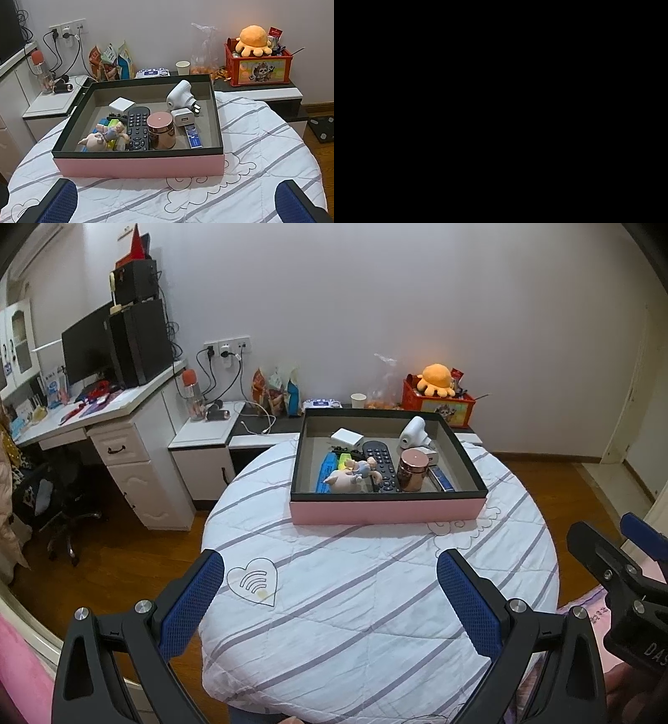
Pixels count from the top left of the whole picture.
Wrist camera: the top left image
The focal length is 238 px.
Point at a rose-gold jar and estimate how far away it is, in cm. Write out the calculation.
Location: (162, 131)
Edges: (149, 132), (175, 129)
Span in pixels = sqrt((175 - 149)^2 + (132 - 129)^2) = 26 px
Real span ≈ 4.4 cm
Distance from the camera = focal length * real span / span in pixels = 238 * 4.4 / 26 = 40.3 cm
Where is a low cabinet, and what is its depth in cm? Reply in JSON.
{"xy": [256, 92], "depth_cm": 113.3}
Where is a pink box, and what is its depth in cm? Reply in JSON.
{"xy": [141, 165], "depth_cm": 35.6}
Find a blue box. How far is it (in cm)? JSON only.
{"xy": [192, 137], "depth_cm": 41.6}
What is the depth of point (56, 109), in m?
1.12
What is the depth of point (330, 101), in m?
1.51
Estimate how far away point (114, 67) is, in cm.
124.9
